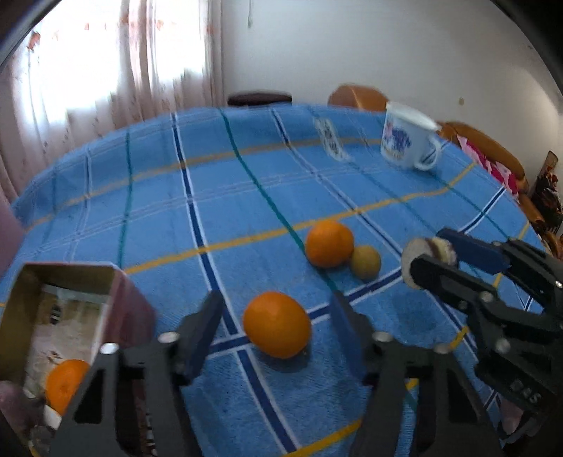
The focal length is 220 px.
### Distance of pixel (271, 162) from camera < 170 millimeters?
no

### Checking: how far is pixel (220, 258) from my camera right now (millimetres)? A rough figure will do.
162 millimeters

### i need the depth for pixel (235, 85)
(in millimetres) A rough figure will do.
1895 millimeters

### Can you tell how much farther the camera is from pixel (179, 109) than from pixel (377, 285) (millimetres)? A rough figure will do.
1205 millimeters

